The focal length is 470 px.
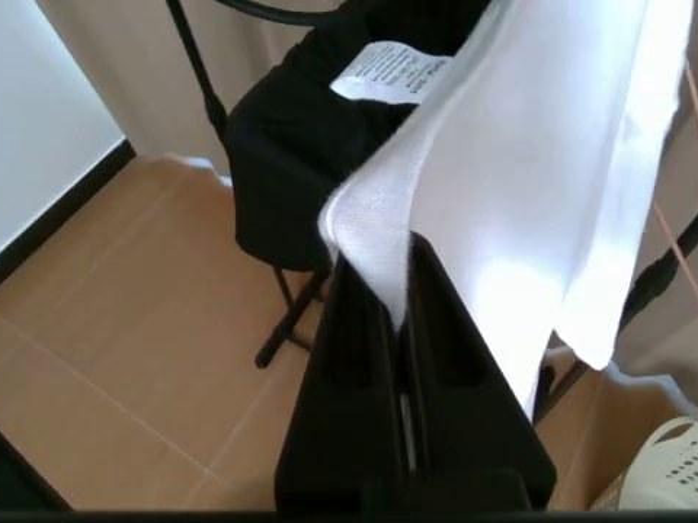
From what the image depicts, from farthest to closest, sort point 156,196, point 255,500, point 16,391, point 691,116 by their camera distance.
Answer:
1. point 156,196
2. point 16,391
3. point 255,500
4. point 691,116

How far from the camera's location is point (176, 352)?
1.477m

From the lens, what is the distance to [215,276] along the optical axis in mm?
1623

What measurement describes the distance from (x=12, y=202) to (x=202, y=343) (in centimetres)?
82.8

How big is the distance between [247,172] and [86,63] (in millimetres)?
1325

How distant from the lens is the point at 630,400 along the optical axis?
1293mm

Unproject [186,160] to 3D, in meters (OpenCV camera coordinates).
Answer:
(-0.616, -0.384, 1.792)

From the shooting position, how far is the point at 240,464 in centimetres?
128.2

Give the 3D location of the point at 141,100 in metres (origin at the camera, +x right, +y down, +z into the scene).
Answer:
(-0.681, -0.528, 1.543)

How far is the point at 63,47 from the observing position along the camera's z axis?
149.4cm

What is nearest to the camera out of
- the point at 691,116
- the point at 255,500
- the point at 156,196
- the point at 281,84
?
the point at 281,84

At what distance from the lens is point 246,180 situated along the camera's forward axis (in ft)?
1.941

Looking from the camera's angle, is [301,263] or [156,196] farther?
[156,196]

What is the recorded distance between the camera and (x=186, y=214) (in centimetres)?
178.7

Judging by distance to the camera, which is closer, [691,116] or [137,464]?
[691,116]

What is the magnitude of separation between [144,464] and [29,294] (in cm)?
78.5

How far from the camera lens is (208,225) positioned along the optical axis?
174.8cm

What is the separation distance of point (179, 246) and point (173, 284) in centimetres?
16.0

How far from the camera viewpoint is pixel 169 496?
4.094 ft

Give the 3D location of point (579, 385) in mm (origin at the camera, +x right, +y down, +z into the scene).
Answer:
(652, 352, 1323)

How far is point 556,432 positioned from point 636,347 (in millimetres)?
304

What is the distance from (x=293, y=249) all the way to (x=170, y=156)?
1284 mm

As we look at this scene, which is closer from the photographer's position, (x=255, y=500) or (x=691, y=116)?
(x=691, y=116)
